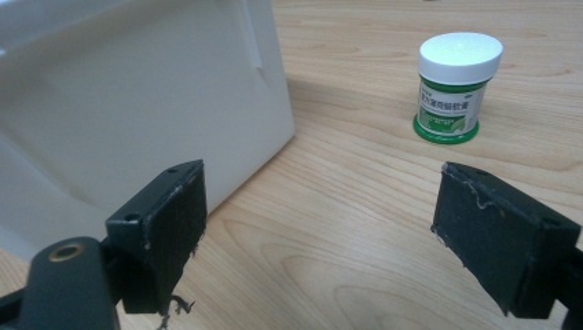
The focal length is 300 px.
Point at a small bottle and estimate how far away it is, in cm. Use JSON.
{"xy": [459, 55], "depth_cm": 15.8}
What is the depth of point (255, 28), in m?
0.16
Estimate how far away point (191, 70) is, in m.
0.14
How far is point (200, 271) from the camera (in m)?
0.16
